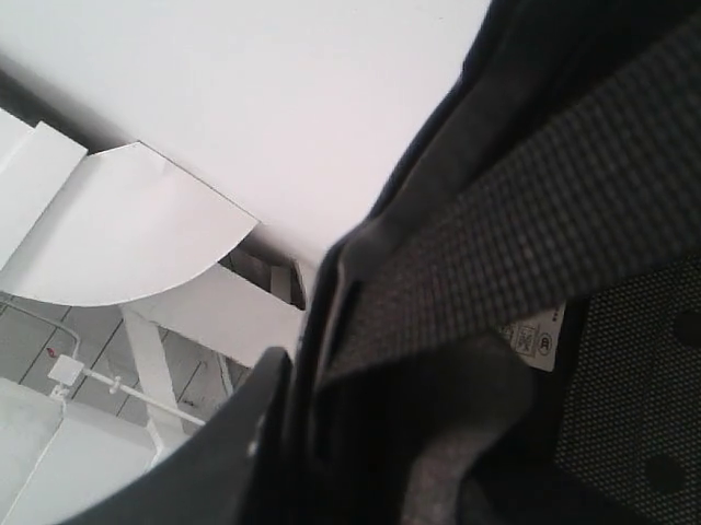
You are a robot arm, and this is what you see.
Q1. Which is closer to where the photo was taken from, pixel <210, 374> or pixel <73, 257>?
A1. Pixel <73, 257>.

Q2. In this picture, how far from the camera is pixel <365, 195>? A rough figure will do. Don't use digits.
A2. One hundred twenty-three centimetres.

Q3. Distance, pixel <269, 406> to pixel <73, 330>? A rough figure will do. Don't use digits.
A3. Two hundred thirty-one centimetres.

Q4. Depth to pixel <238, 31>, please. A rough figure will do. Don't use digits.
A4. Eighty-seven centimetres.

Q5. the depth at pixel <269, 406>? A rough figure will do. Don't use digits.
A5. Nine centimetres.

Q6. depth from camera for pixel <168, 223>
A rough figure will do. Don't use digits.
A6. One hundred eighty-eight centimetres.

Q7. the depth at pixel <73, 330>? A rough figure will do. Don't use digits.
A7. Two hundred twelve centimetres.

